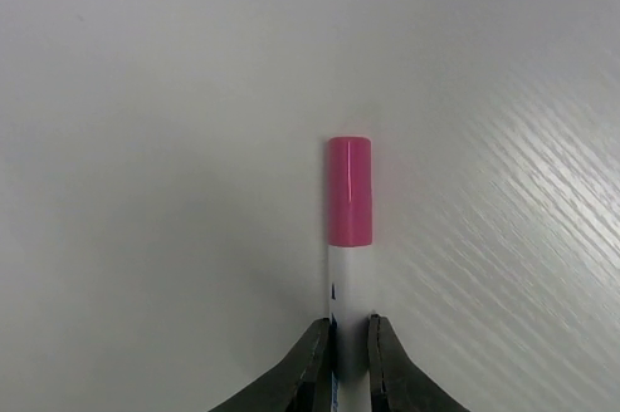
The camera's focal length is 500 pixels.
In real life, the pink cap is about 3.0 cm long.
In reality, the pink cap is 1.3 cm wide.
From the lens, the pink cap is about 14.0 cm away.
